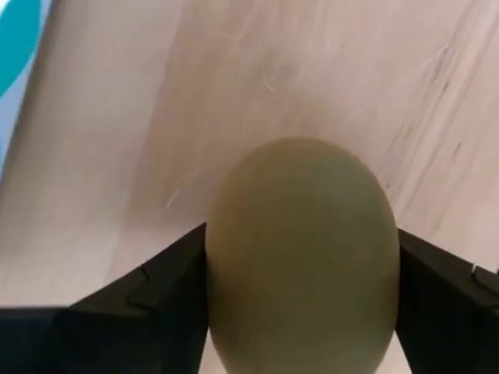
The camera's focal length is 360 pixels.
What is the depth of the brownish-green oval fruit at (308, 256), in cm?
8.1
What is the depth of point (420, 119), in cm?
11.9
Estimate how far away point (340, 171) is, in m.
0.08
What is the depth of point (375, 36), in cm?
10.7
